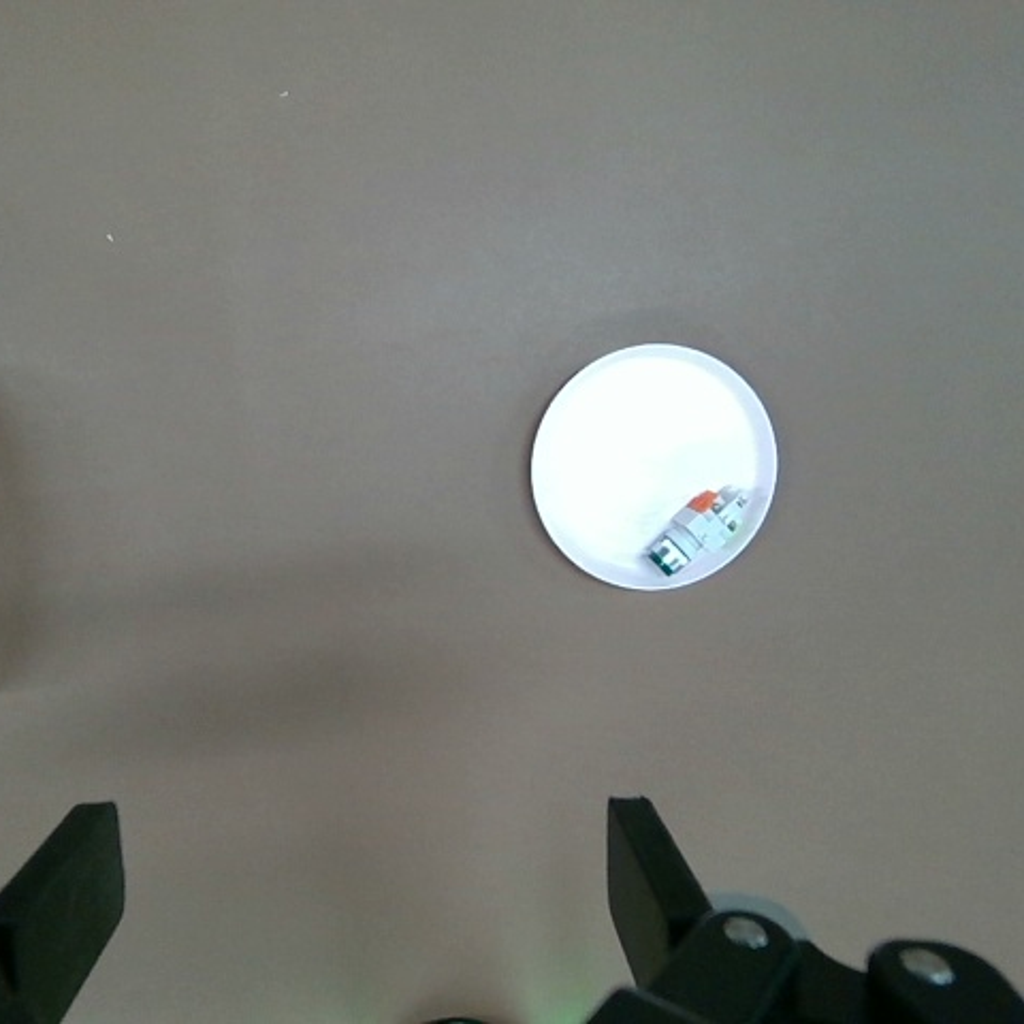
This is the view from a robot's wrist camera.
| the white plate width (centimetres) | 18.7 |
